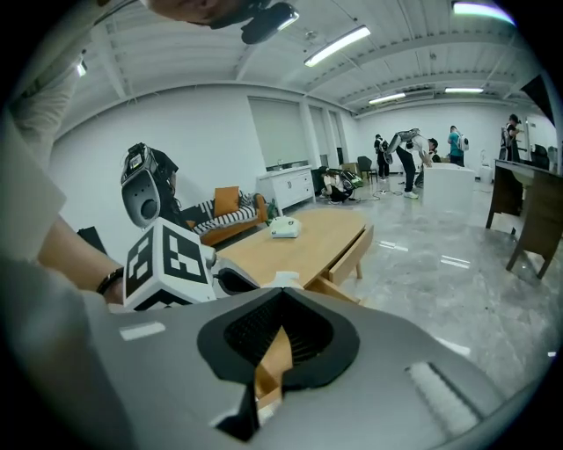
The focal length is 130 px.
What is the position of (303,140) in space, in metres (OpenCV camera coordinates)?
(0.515, -2.108, 3.026)

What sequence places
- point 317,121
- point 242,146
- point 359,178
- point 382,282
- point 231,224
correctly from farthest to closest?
point 317,121 → point 242,146 → point 359,178 → point 231,224 → point 382,282

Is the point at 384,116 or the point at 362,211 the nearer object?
the point at 362,211

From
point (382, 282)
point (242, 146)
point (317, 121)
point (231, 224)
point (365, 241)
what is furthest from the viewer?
point (317, 121)

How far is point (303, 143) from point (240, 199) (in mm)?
2247

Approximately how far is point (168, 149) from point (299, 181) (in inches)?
87.57

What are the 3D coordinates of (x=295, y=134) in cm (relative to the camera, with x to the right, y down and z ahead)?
(27.6, -212.2, 283.6)

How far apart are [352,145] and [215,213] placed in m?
4.760

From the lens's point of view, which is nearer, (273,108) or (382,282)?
(382,282)

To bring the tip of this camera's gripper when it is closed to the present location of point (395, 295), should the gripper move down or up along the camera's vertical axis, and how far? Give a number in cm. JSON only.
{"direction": "down", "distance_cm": 36.4}

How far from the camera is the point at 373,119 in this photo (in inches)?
131.80

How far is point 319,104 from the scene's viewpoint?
2.916 meters

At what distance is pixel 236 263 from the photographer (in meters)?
0.518

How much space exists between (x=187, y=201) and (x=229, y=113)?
166.8 centimetres

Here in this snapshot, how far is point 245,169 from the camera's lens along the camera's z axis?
7.288 ft

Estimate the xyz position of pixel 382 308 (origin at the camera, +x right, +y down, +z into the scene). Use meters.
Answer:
(0.526, 0.455, 0.538)

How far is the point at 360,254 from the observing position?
510 mm

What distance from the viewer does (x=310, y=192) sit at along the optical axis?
2.589 metres

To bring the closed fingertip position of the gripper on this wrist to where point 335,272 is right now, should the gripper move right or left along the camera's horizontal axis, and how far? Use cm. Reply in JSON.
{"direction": "right", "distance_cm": 17.1}

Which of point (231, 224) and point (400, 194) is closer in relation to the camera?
point (231, 224)

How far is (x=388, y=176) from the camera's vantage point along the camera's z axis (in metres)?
3.640

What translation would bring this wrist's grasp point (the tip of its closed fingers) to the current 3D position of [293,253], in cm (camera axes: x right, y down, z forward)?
(4.4, 6.2, 38.7)

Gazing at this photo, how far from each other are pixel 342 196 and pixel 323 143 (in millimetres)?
2270

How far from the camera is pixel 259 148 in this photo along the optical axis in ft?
7.541

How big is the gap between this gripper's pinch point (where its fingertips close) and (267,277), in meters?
0.325

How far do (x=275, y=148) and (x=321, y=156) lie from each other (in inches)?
64.23

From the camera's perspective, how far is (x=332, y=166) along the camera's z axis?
3.807 m
